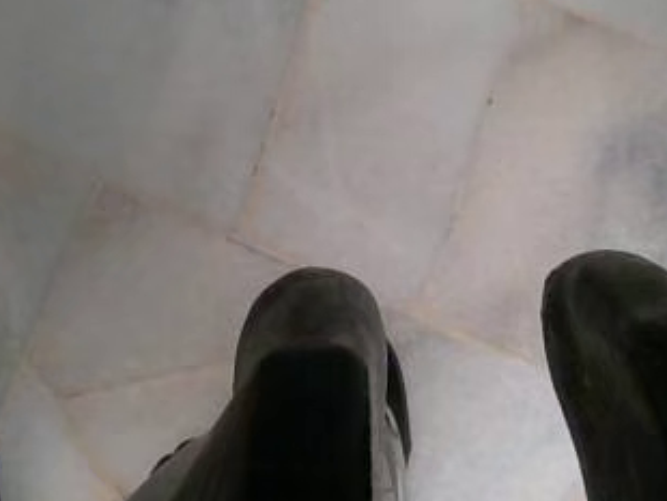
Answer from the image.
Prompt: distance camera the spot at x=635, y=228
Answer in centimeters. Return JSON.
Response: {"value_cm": 62.5}

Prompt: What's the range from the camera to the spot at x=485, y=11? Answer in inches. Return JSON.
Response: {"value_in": 25.0}

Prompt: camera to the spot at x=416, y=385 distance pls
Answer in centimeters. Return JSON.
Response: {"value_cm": 63.0}

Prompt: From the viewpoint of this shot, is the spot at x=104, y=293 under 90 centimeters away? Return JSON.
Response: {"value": true}

